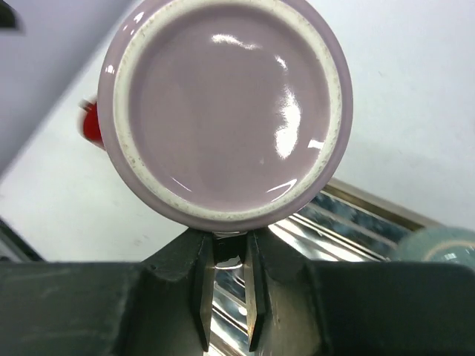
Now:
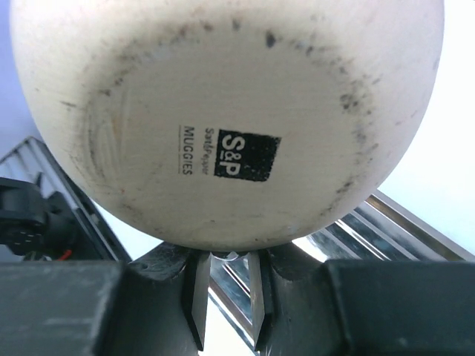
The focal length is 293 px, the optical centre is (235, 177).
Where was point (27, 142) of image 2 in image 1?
out of view
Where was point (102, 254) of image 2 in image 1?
hidden
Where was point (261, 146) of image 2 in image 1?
moved
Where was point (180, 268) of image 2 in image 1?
on the gripper
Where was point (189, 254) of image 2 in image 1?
on the gripper
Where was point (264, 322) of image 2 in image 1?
on the gripper
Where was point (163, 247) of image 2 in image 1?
on the gripper
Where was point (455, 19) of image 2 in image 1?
out of view
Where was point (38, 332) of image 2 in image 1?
on the gripper
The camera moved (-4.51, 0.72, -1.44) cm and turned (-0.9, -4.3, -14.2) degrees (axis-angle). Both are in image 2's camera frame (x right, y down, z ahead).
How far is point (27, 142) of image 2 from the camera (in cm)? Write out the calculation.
Match in image 1: out of view, so can't triangulate
Estimated depth ≈ 64.1 cm
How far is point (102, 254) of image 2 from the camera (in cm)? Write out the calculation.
Match in image 1: hidden, so can't triangulate
Estimated depth ≈ 46.3 cm
